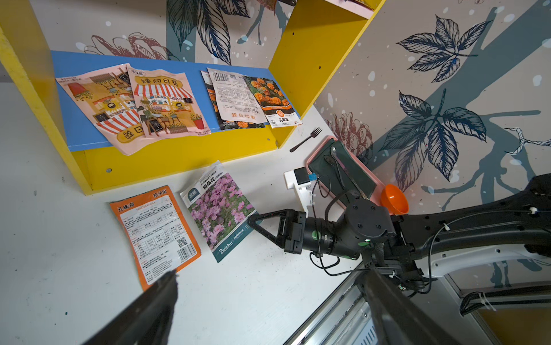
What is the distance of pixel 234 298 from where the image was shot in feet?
1.288

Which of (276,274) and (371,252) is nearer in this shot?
(371,252)

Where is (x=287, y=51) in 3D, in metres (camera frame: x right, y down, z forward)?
(0.045, -0.312, 0.551)

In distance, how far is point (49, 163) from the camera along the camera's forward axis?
0.371 metres

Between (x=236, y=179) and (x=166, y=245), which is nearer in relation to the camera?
(x=166, y=245)

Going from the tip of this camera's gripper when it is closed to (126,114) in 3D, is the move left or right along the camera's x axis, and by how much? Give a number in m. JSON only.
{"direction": "left", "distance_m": 0.247}

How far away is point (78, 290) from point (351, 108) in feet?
3.185

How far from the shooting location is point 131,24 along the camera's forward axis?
1.604ft

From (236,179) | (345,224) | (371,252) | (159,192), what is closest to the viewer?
(345,224)

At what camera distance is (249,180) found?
1.803 feet

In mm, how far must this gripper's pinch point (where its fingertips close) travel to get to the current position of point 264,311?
384

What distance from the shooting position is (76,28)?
0.442m

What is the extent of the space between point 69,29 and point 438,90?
102.3cm

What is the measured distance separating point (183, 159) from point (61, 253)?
26.0 centimetres

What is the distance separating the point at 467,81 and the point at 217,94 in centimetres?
72.7

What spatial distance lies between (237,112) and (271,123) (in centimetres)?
8.8

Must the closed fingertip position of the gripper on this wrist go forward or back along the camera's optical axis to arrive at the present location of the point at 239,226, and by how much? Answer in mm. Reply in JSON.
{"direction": "forward", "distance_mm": 276}

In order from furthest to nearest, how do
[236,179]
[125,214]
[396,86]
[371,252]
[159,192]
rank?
1. [396,86]
2. [236,179]
3. [159,192]
4. [125,214]
5. [371,252]

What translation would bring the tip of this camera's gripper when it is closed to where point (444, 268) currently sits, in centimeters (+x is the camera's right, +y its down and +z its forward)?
(26.8, 9.4, 20.3)

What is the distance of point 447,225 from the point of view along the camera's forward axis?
29.6cm

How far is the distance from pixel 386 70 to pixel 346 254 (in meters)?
0.701

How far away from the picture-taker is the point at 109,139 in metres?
0.298

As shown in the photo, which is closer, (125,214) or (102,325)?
(102,325)

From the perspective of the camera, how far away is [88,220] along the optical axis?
35.5cm

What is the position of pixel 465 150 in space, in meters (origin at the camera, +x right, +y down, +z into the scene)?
(0.614, -0.052, 0.612)

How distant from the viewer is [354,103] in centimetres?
85.1

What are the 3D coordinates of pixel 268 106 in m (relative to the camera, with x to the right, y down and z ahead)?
(-0.009, -0.154, 0.513)
